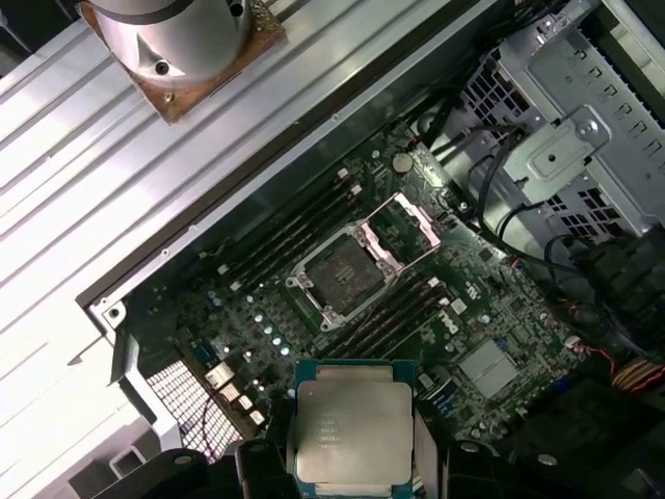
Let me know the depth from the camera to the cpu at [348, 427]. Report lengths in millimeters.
Approximately 150 mm.

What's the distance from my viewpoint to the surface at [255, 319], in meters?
Approximately 0.403 m.

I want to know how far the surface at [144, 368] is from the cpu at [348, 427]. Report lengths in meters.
Approximately 0.199 m.

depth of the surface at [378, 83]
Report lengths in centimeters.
Approximately 26.1 cm.

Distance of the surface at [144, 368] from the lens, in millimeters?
Approximately 292 mm.

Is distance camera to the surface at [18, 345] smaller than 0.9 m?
Yes.

